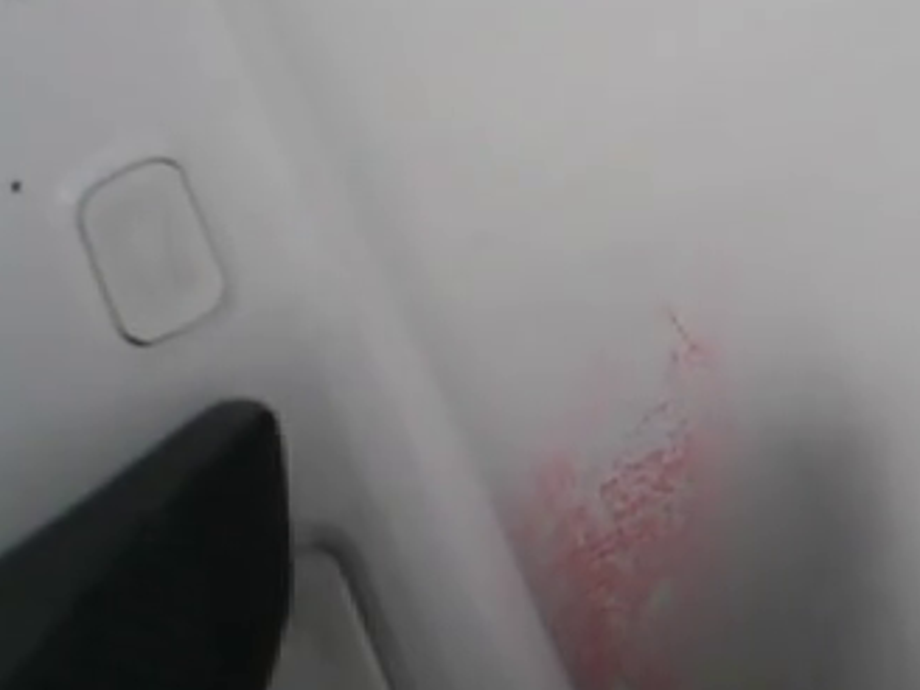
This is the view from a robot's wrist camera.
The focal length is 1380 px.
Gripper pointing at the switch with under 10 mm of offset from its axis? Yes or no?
no
